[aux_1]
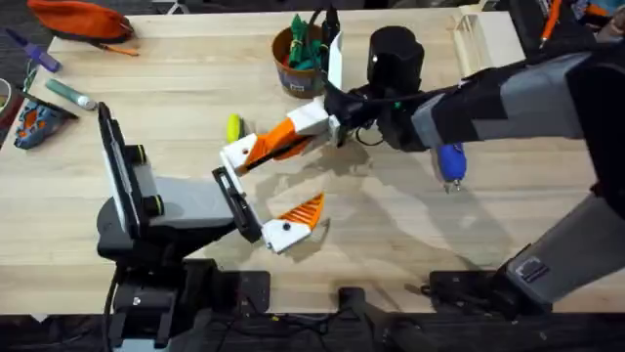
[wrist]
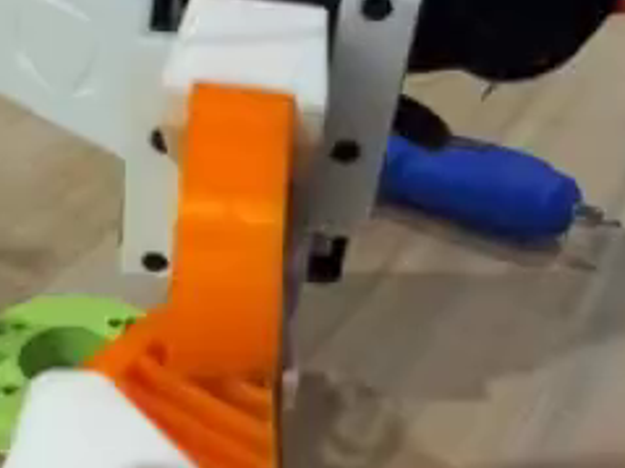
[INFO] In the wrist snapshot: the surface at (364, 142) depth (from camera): 242 mm
